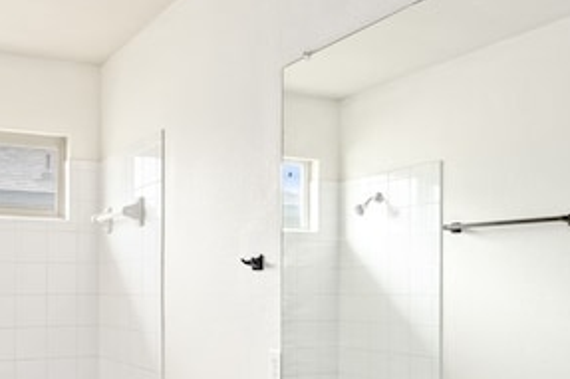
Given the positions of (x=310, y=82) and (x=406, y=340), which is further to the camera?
(x=310, y=82)

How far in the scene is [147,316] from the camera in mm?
3051

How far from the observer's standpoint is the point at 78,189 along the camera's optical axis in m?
3.64

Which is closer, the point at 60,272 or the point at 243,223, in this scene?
the point at 243,223

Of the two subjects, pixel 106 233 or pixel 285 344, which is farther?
pixel 106 233

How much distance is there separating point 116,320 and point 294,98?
1718 mm

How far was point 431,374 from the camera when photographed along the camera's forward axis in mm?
1711

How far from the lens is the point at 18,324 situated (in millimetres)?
3386

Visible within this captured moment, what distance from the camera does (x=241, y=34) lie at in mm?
2492

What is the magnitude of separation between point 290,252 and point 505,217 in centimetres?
74

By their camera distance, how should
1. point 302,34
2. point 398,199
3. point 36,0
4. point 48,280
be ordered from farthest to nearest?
1. point 48,280
2. point 36,0
3. point 302,34
4. point 398,199

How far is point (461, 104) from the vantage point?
170 cm

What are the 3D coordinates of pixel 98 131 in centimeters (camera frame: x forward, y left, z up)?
(373, 98, 30)

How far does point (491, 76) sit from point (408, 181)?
1.04ft

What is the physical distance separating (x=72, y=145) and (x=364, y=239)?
7.09 ft

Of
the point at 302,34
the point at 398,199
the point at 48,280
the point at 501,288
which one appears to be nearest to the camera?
the point at 501,288

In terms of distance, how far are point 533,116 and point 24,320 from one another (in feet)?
8.85

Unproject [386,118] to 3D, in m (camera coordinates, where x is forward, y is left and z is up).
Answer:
(1.91, -0.25, 0.17)

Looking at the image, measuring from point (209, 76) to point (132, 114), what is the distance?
0.79 meters

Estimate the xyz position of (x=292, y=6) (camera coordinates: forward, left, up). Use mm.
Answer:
(2243, -12, 534)

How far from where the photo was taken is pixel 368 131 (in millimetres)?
1967

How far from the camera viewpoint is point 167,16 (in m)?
3.00

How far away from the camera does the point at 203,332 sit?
8.53ft
